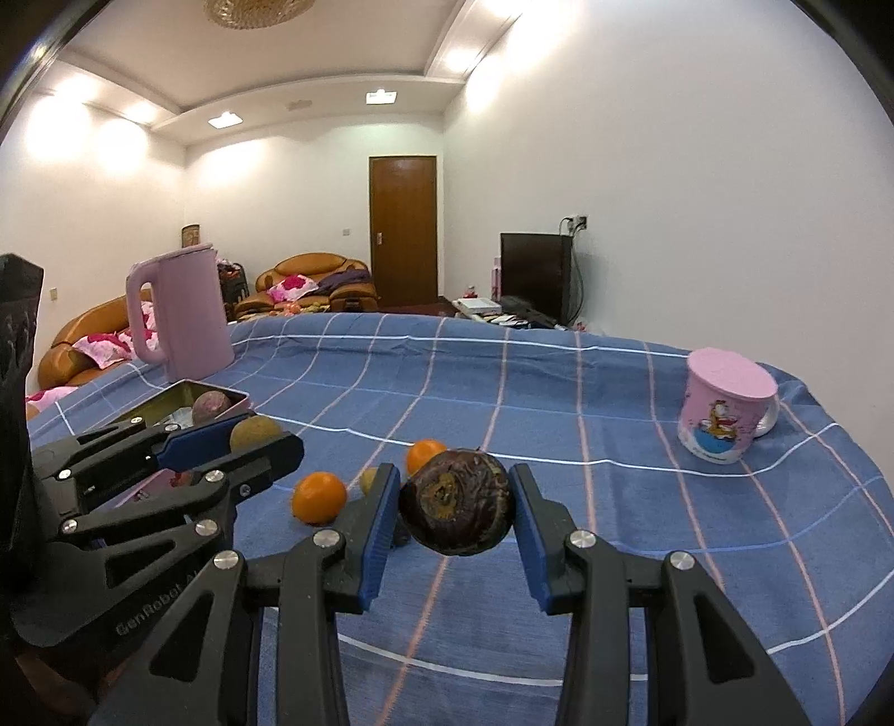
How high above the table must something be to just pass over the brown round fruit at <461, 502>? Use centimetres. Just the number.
10.6
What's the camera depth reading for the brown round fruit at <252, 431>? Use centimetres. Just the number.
13.3
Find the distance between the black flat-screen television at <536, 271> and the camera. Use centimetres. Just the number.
173.6
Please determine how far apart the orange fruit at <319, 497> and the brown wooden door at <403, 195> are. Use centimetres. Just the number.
455.7
